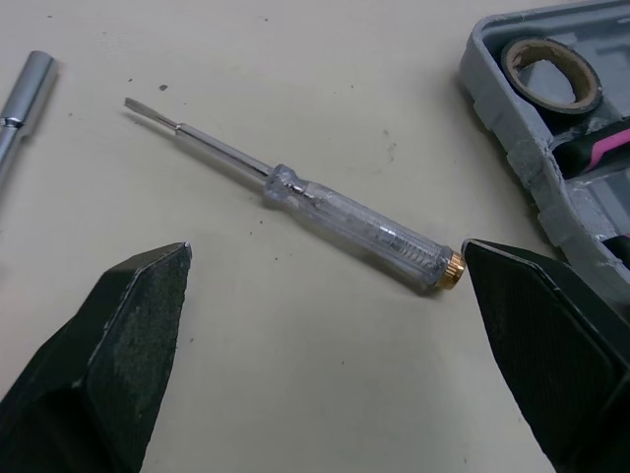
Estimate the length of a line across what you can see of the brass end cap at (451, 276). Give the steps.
Real size ≈ 1.2 cm
Endpoints: (445, 289), (461, 256)
Size in pixels = sqrt((461 - 445)^2 + (289 - 256)^2) = 37 px
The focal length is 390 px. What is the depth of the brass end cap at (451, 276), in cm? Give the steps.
Distance from the camera = focal length * real size / size in pixels = 390 * 1.2 / 37 = 12.6 cm
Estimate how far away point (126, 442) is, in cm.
6.2
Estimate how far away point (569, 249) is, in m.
0.129
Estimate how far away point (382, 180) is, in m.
0.139
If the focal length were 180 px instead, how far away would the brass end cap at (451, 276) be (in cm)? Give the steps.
Distance from the camera = focal length * real size / size in pixels = 180 * 1.2 / 37 = 5.8 cm
